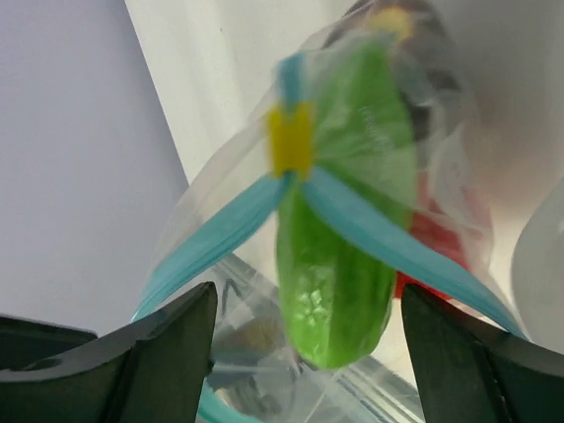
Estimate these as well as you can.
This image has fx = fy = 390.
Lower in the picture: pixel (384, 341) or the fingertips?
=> pixel (384, 341)
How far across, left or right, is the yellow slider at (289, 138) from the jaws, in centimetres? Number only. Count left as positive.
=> 0.6
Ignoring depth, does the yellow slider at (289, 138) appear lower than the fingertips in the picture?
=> no
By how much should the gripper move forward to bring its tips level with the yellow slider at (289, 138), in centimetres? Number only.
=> 2.3
